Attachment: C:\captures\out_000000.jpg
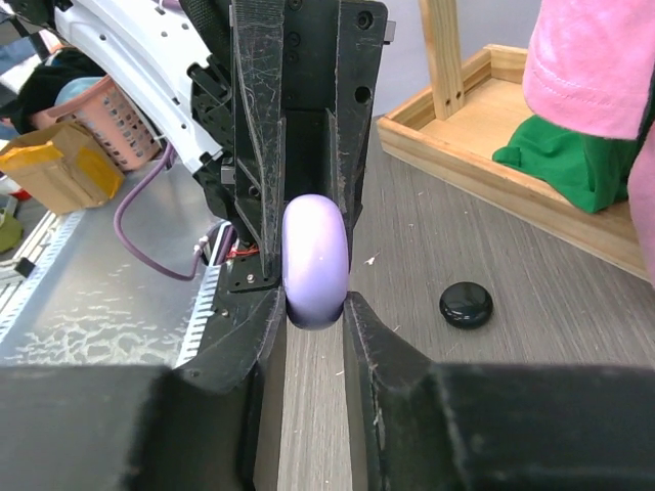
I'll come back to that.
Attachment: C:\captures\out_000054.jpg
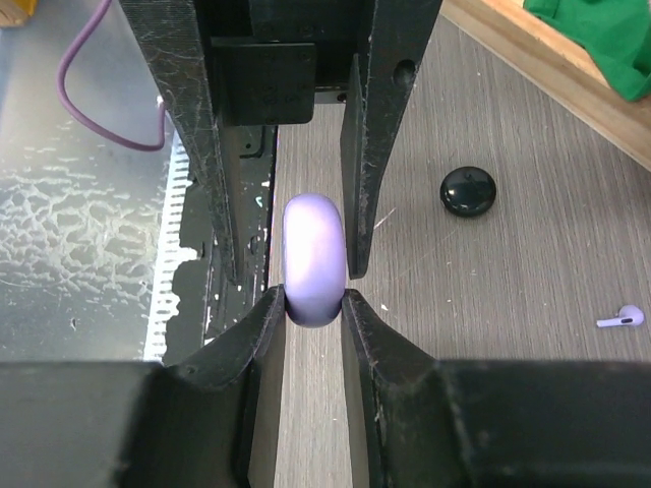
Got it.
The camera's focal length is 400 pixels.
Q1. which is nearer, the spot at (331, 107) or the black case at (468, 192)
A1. The black case at (468, 192)

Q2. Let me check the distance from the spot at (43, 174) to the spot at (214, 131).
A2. 50.3 cm

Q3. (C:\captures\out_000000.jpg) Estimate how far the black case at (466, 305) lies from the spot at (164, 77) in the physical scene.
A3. 35.6 cm

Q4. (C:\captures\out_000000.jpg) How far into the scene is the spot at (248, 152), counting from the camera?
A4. 20.0 cm

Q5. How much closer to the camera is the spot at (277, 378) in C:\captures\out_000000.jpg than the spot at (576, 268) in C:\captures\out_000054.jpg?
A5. 22.2 cm

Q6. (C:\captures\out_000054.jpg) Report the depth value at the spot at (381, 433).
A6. 5.5 cm

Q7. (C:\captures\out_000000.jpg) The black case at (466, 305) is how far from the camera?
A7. 37.5 cm

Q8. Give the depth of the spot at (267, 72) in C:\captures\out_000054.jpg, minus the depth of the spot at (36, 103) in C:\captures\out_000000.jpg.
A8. -60.6 cm

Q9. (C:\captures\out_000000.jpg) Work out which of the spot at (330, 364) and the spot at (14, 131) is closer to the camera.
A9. The spot at (330, 364)

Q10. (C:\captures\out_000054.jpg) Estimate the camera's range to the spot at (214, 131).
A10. 13.3 cm

